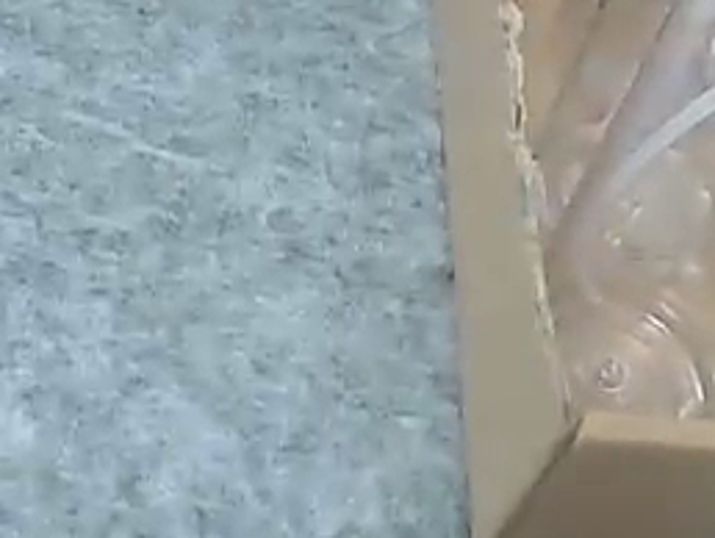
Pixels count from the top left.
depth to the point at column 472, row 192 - 8.6 inches
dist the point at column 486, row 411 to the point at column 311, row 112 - 2.7 inches
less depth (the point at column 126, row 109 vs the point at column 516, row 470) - The point at column 516, row 470
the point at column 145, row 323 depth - 8.1 inches
